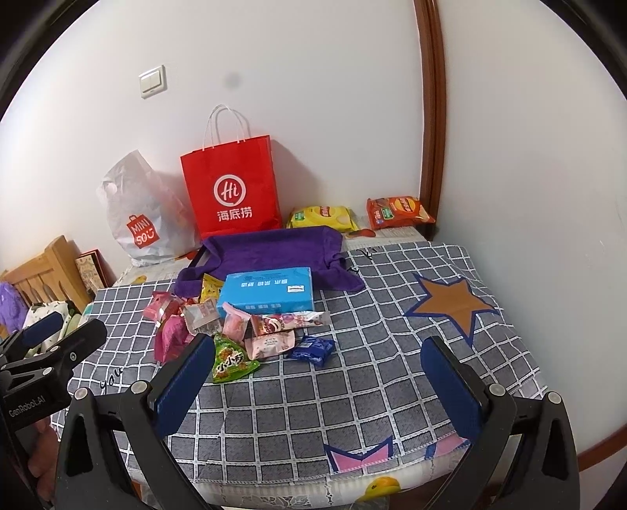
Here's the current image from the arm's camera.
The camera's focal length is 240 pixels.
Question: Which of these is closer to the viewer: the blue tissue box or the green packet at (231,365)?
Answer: That's the green packet.

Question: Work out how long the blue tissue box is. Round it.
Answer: Estimated 15cm.

